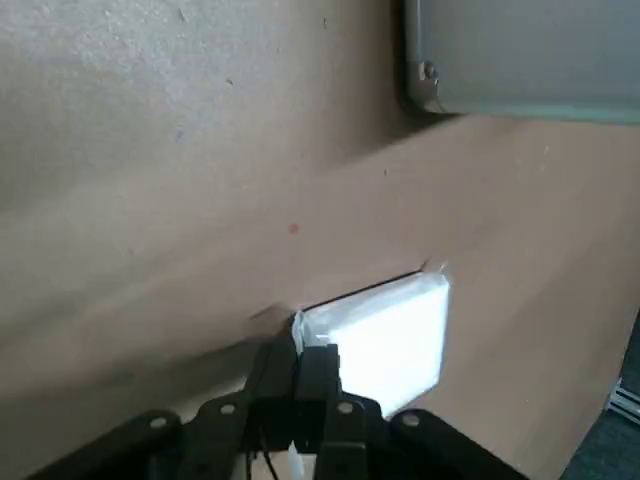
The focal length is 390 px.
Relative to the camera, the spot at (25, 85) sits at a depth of 9.9 cm.
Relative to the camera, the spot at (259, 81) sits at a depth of 13.8 cm.
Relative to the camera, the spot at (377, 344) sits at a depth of 19.5 cm.
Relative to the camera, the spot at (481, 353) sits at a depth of 33.2 cm.
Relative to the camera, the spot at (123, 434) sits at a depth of 8.9 cm.
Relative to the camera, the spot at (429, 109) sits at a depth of 17.7 cm.
